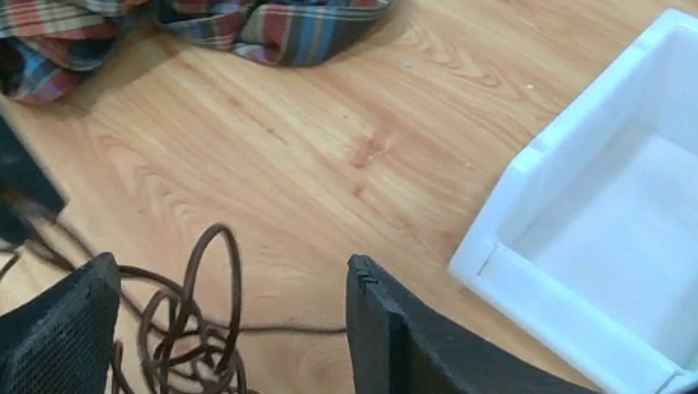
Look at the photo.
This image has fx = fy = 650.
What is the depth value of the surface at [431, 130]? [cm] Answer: about 43.1 cm
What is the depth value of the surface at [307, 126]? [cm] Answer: about 43.6 cm
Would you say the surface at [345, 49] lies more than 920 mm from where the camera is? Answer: no
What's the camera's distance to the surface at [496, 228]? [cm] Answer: about 32.7 cm
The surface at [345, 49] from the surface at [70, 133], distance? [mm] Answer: about 207 mm
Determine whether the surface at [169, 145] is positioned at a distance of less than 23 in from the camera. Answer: yes
